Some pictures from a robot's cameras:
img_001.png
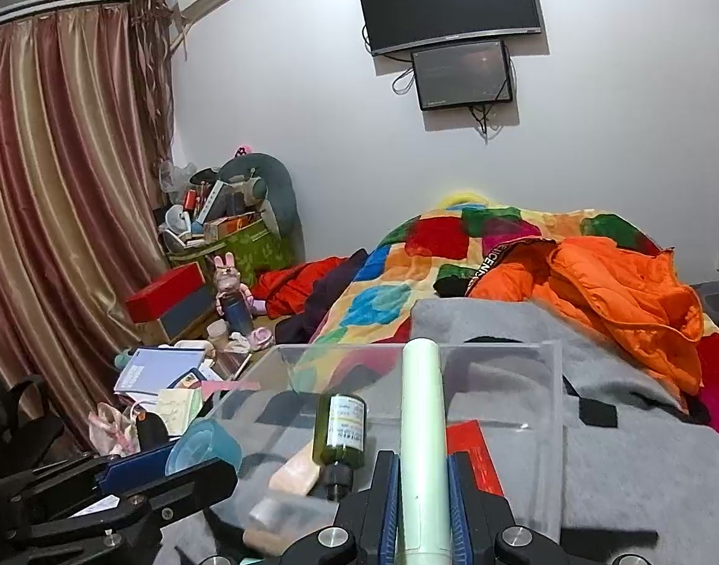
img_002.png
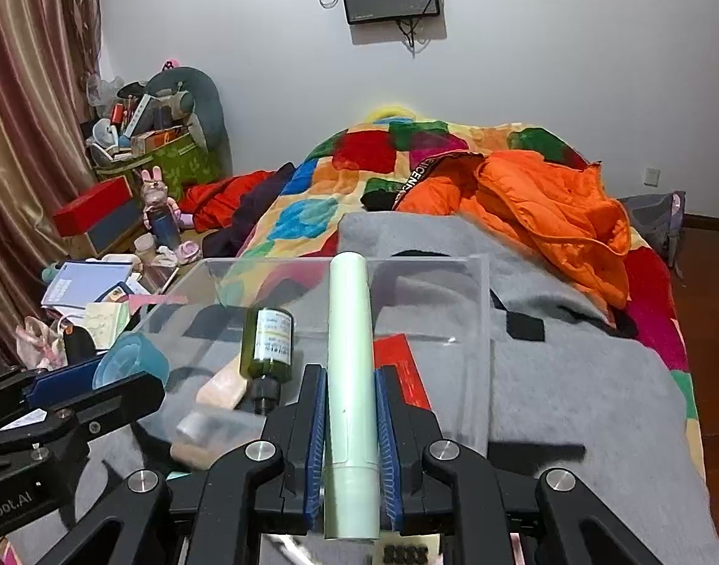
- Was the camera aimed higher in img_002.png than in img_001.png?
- no
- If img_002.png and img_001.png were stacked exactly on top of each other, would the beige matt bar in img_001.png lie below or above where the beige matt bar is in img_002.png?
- below
